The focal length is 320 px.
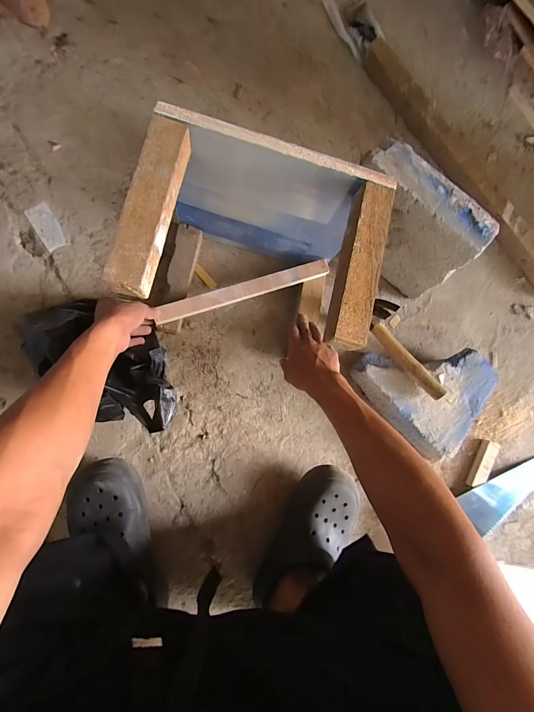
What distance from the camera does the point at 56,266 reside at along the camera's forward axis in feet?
1.90

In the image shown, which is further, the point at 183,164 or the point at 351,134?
the point at 351,134

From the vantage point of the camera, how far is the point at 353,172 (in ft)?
1.25

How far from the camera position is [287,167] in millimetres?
397

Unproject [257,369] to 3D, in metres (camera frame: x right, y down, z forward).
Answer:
(-0.019, 0.025, 0.617)

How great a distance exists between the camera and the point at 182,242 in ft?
1.91

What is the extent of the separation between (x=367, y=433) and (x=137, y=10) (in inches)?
37.32

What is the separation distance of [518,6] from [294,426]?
1.10m

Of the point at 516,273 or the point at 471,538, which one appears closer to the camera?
the point at 471,538

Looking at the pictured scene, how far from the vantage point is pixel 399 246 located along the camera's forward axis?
575 mm

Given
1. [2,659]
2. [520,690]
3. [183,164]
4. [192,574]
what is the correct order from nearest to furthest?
[520,690]
[2,659]
[183,164]
[192,574]

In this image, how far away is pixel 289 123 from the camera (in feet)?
2.26

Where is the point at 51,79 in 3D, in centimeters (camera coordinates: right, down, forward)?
(-41.5, -53.1, 61.3)

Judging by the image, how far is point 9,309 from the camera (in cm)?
55.1

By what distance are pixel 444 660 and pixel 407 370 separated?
0.41m

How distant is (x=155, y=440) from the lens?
1.878ft

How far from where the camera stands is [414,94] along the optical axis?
695 mm

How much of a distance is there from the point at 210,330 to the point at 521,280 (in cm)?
71.6

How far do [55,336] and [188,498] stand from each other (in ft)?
1.14

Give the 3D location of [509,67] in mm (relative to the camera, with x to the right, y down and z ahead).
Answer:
(597, -710, 784)

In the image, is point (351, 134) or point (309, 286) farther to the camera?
point (351, 134)

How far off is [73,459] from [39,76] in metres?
0.75

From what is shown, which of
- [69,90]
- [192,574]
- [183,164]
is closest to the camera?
[183,164]
